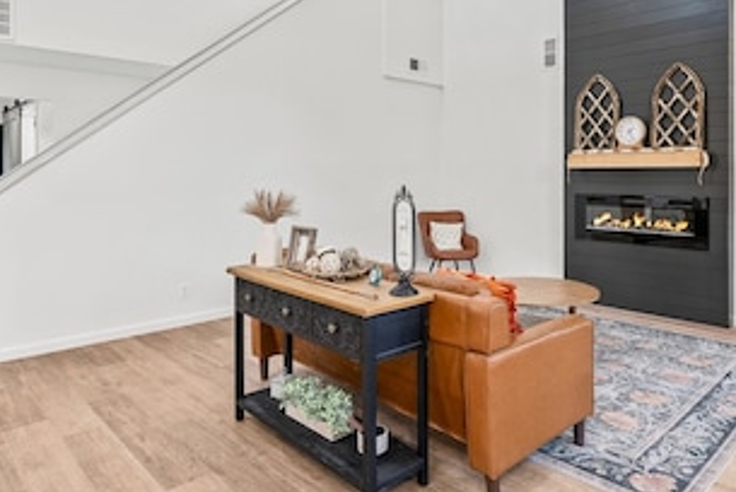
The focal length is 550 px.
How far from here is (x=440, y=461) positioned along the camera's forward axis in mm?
2654

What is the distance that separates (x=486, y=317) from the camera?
2.14 metres

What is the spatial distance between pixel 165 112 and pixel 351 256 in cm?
291

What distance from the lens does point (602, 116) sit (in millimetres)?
4901

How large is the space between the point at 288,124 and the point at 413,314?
3675mm

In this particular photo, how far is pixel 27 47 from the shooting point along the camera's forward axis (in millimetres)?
5488

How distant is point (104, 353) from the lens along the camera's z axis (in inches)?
179

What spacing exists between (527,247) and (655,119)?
6.70ft

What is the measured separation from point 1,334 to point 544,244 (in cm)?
466

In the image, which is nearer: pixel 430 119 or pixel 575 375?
pixel 575 375

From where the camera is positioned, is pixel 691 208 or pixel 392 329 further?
pixel 691 208

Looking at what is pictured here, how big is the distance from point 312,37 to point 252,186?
165 cm

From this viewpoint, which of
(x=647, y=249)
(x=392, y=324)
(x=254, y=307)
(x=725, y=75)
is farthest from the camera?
(x=647, y=249)

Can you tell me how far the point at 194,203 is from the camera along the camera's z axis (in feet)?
16.8

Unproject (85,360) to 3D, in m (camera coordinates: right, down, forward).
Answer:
(-1.90, 0.73, 4.40)

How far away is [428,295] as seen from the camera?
2.31 m

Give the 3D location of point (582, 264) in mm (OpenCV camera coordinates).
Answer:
(2159, 152, 5235)

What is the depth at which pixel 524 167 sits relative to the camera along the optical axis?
19.4 ft

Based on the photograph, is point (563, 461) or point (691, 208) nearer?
point (563, 461)

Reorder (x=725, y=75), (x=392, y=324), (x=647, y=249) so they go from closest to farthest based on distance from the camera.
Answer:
(x=392, y=324) → (x=725, y=75) → (x=647, y=249)

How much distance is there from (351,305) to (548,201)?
161 inches

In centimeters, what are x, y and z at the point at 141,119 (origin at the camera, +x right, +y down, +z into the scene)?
(-178, -109, 473)

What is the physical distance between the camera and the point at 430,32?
257 inches
